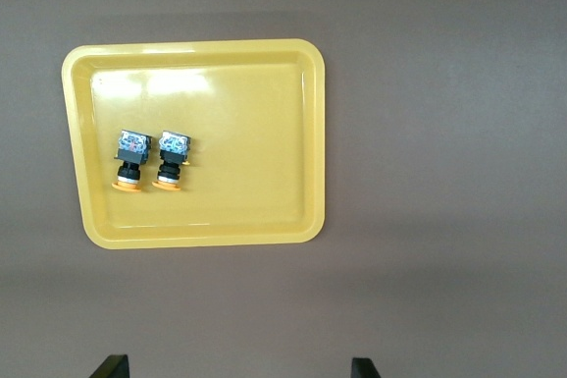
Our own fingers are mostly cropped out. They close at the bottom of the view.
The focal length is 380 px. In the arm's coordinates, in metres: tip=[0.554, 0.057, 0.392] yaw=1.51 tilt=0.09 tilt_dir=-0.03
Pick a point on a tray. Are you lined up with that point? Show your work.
Tray: pixel (246, 136)
Spot straight below the gripper: (258, 213)
Error right in the image ≈ -0.015 m
Error up in the image ≈ 0.108 m
Image right, in the arm's axes = (cos(yaw), sin(yaw)) = (cos(1.51), sin(1.51)) = (0.061, 0.998)
Image up, in the arm's axes = (-sin(yaw), cos(yaw)) = (-0.998, 0.061)
Move = error right · image right + error up · image up = -0.015 · (0.061, 0.998) + 0.108 · (-0.998, 0.061) = (-0.109, -0.008) m
New position = tip + move = (0.554, 0.057) + (-0.109, -0.008) = (0.445, 0.049) m
Distance to move = √((-0.109)² + (-0.008)²) = 0.109 m
Lined up (within 0.02 m)? 0.109 ≥ 0.02, so no
